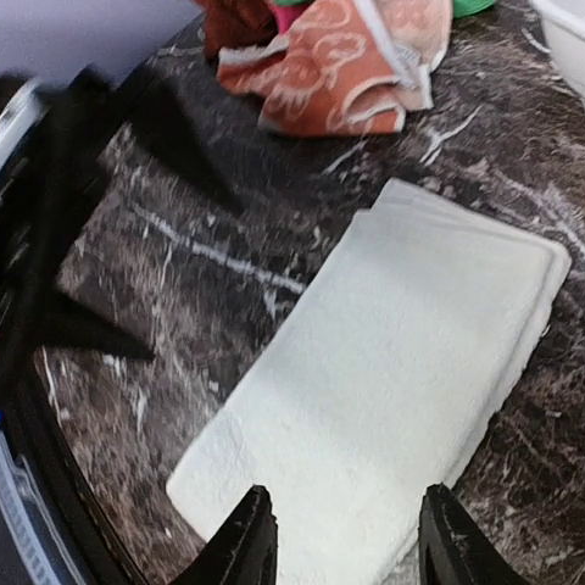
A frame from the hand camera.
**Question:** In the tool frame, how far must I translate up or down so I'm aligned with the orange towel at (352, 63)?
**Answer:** 11.9 centimeters up.

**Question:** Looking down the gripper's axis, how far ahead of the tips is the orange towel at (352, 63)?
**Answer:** Roughly 24.4 centimeters.

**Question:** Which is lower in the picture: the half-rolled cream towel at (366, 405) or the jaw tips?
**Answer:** The jaw tips.

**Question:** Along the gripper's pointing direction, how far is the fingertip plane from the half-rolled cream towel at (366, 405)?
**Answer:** 10.3 centimeters forward.

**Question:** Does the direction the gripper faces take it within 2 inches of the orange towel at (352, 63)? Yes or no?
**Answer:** No

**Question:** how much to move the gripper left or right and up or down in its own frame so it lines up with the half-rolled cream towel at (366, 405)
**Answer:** 1.0 centimeters right and 5.5 centimeters down.

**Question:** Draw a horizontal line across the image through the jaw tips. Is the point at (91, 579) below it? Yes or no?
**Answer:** Yes.

